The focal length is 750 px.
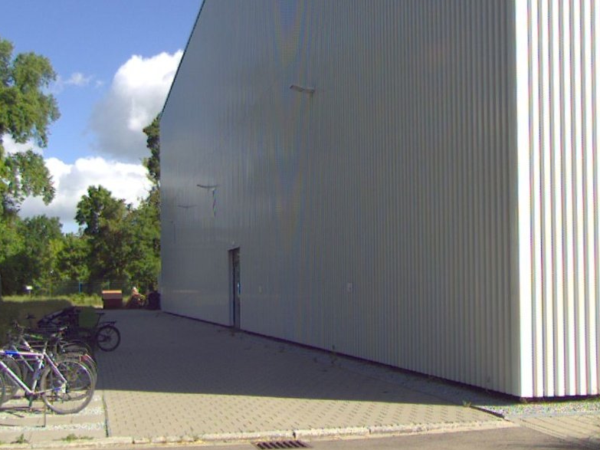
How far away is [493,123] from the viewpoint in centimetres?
1011

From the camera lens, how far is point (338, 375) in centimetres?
1208

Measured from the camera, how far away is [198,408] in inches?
351

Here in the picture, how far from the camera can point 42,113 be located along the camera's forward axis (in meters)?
61.2

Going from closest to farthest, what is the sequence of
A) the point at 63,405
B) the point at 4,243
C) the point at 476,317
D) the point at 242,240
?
the point at 63,405, the point at 476,317, the point at 242,240, the point at 4,243

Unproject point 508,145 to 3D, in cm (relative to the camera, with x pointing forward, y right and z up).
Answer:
(977, 257, 94)

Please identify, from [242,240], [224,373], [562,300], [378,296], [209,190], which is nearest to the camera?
[562,300]

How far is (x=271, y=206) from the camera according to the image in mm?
21643

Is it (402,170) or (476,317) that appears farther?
(402,170)

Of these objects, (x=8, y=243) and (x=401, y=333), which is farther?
(x=8, y=243)

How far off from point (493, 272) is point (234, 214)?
17.7 m

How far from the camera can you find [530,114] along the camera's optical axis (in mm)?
9834

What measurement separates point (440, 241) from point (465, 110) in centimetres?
189

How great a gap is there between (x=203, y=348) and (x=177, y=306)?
2737 centimetres

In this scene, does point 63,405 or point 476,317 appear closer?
point 63,405

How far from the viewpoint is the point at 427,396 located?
32.1 ft

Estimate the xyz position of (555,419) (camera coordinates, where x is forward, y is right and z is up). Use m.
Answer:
(8.34, 2.76, -2.03)

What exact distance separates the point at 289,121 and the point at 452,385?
10.6 metres

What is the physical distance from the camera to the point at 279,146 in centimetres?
2079

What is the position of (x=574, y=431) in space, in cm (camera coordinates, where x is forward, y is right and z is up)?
(770, 273, -200)

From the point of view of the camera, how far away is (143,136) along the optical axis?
7447cm

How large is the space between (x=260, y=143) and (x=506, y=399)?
586 inches

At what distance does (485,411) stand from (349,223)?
23.1 feet
